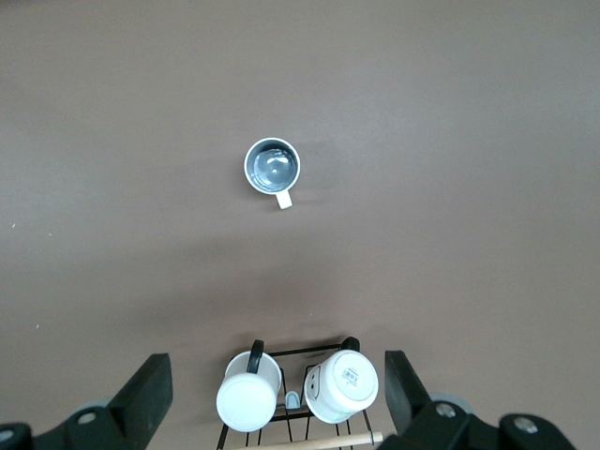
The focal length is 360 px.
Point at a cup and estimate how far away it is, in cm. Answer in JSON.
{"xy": [247, 397], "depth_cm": 51.5}
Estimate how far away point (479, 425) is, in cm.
10.5
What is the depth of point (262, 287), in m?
0.652
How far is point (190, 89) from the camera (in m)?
0.606
